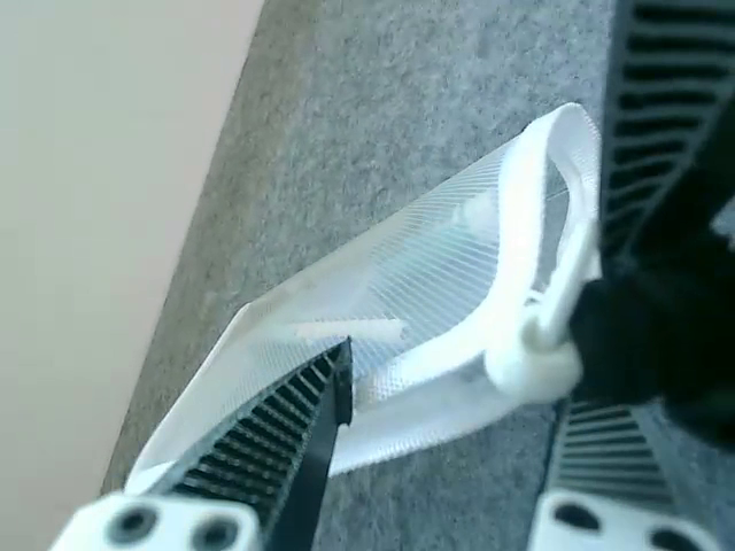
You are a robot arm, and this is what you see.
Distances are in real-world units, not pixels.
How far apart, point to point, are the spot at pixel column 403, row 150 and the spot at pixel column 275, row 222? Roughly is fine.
approx. 0.12 m
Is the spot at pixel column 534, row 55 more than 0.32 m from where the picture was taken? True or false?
false
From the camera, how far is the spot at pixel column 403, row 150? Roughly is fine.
approx. 0.27 m
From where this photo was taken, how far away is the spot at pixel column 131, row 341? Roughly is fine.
approx. 0.46 m
